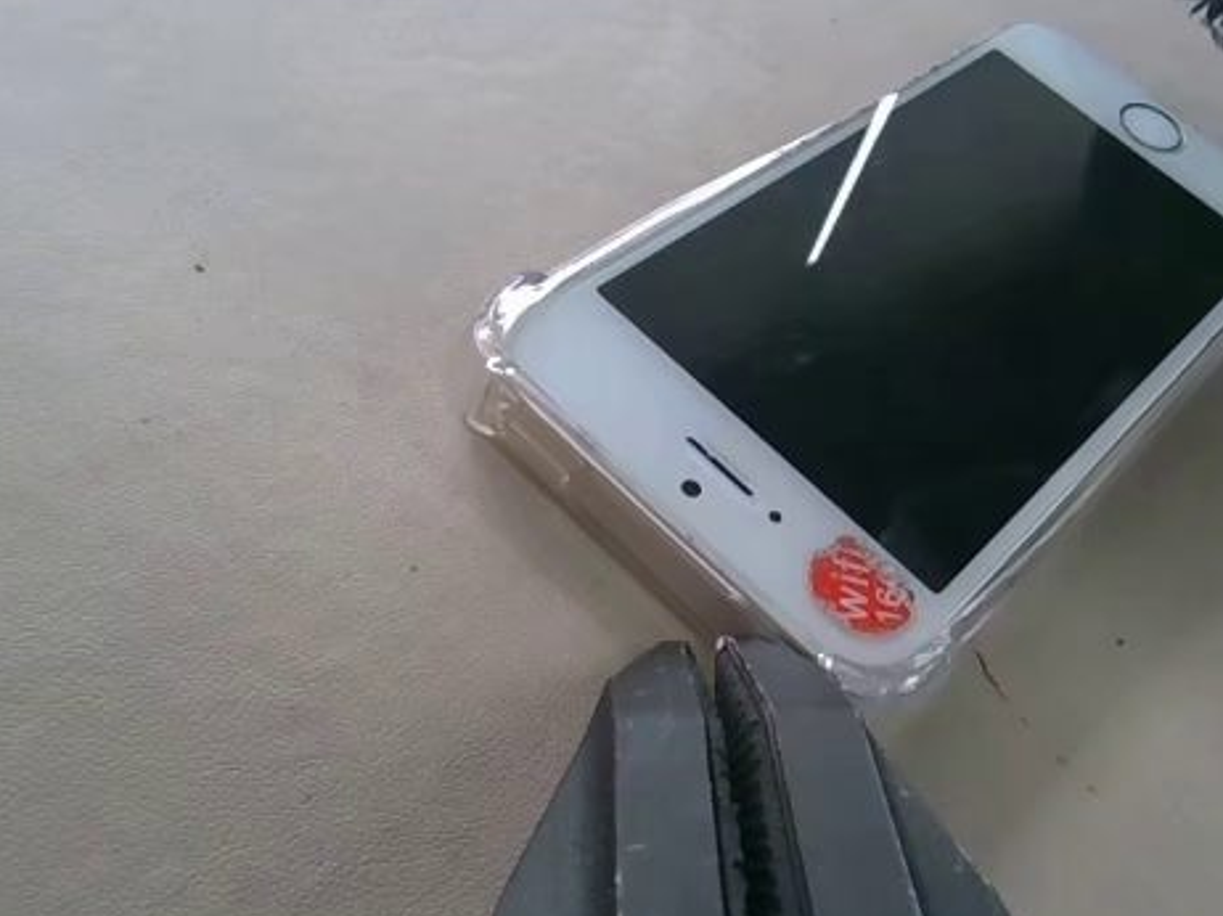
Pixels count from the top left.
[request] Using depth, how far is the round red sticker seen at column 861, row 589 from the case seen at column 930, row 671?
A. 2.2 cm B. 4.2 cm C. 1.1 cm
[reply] C
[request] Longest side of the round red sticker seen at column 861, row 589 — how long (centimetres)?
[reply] 1.2 cm
